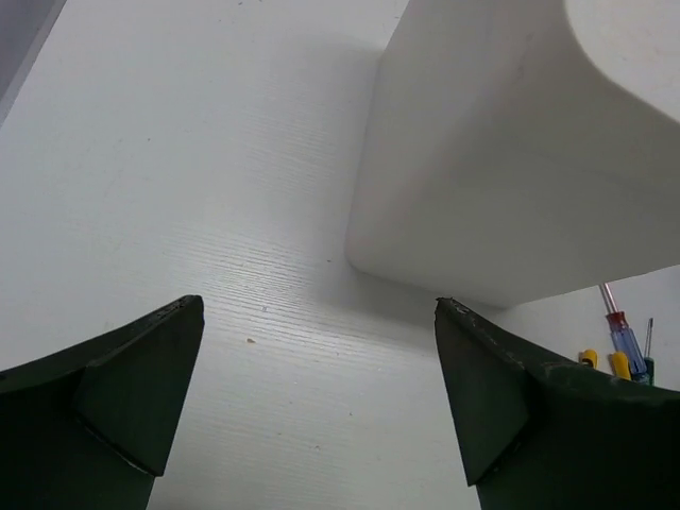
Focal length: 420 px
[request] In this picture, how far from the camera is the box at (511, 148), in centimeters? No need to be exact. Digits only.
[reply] 19
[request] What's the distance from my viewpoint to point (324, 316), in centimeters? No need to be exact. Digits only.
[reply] 38
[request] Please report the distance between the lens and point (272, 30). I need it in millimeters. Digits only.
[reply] 449
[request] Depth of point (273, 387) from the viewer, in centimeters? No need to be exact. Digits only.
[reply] 35
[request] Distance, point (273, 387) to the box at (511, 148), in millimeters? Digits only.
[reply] 262
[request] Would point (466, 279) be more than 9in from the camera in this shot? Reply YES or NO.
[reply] YES.
